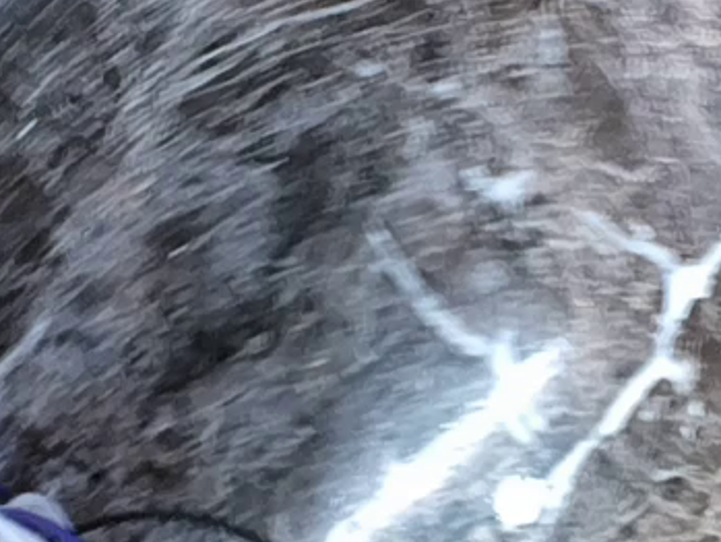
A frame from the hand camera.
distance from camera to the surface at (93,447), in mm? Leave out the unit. 149
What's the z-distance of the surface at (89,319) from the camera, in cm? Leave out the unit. 15.1
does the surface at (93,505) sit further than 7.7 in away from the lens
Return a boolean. False
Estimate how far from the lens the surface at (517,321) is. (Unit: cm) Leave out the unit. 18.1
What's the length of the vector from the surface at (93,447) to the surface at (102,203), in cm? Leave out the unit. 5.4
